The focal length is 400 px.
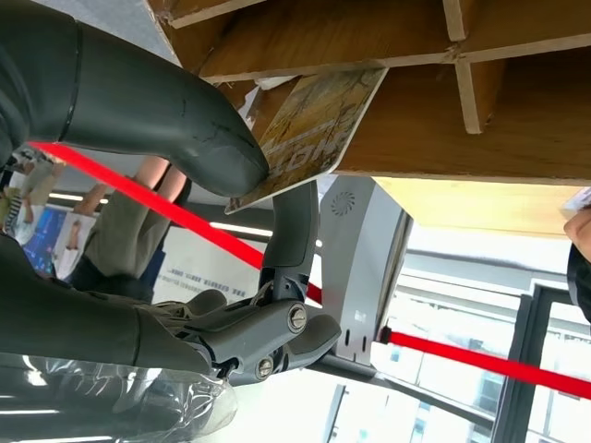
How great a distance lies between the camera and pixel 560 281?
3286mm

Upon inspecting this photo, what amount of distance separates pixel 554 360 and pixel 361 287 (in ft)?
10.24

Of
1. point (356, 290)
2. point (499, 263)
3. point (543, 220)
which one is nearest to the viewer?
point (543, 220)

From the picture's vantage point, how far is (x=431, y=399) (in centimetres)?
371.5

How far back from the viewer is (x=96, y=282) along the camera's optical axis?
6.882ft

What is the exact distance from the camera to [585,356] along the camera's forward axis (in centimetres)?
347.4

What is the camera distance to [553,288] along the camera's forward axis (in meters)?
3.39

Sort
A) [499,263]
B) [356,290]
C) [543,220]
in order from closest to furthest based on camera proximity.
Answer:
[543,220], [356,290], [499,263]

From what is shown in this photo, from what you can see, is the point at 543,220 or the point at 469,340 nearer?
the point at 543,220

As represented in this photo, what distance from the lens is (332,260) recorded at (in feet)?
4.39

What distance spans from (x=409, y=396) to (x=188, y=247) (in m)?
2.88

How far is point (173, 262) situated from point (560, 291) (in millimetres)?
3931

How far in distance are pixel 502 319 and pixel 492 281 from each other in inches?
16.90

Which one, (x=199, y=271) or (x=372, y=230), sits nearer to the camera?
(x=372, y=230)

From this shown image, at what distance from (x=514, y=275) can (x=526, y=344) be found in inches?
22.91

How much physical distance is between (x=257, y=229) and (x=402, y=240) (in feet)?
8.55

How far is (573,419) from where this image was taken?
3.09 meters

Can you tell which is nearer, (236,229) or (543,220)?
(543,220)

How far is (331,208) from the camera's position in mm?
1440

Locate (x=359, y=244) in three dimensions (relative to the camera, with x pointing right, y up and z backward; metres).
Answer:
(0.207, -0.075, -1.323)

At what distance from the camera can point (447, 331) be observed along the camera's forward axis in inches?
154.36

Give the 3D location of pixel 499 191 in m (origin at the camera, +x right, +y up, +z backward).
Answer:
(0.215, 0.032, -0.438)

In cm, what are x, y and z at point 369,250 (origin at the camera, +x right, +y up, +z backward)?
(25.0, -10.0, -137.6)
